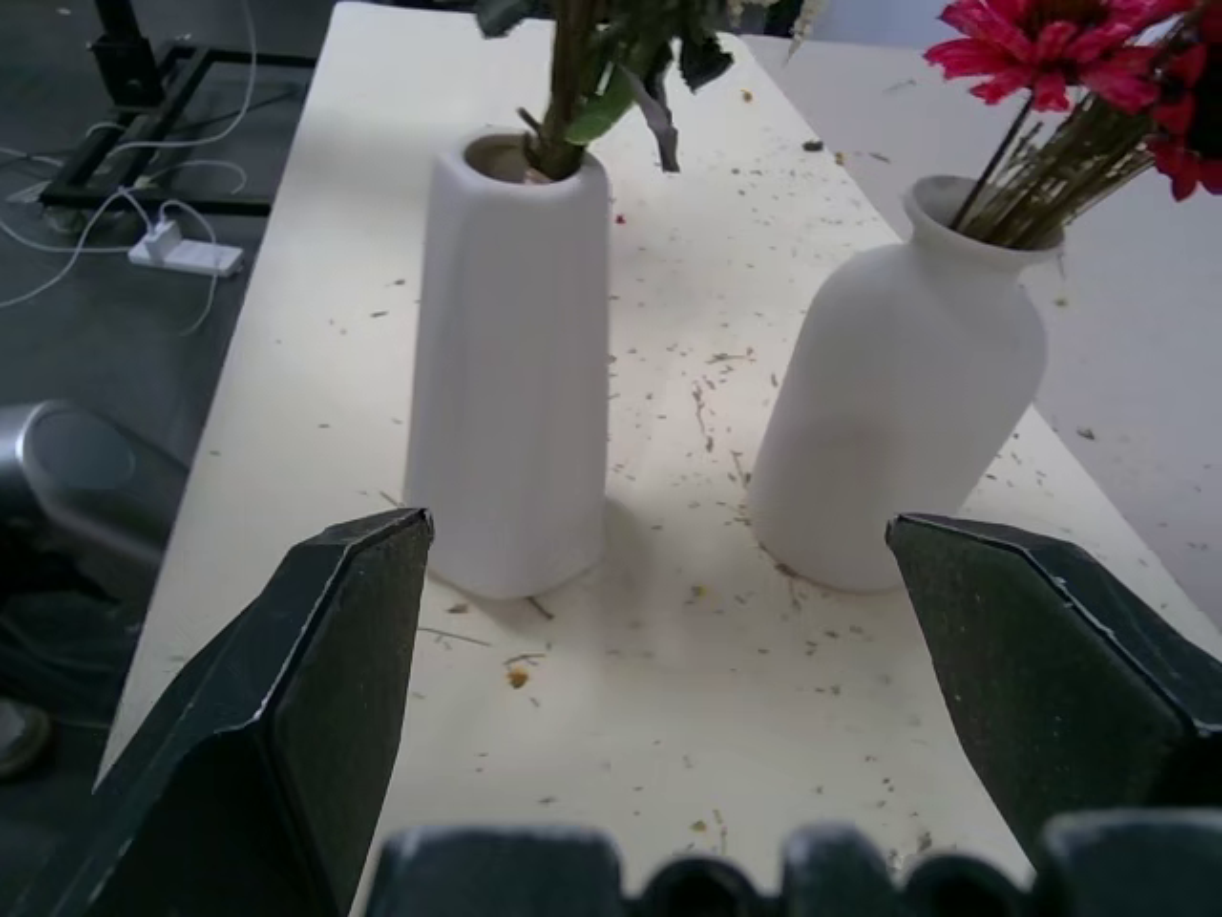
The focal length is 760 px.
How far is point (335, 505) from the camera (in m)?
0.28
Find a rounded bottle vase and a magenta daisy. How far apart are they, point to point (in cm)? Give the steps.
Rounded bottle vase: pixel (907, 409), depth ≈ 22.6 cm
Magenta daisy: pixel (1041, 39), depth ≈ 17.1 cm
Gap in the image plane ≈ 8.2 cm
Depth gap = 22.6 - 17.1 = 5.5 cm
Total distance = √(gap in the image plane² + depth gap²) = √(8.2² + 5.5²) = 9.9 cm
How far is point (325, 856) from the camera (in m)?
0.07
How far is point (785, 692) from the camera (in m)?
0.26
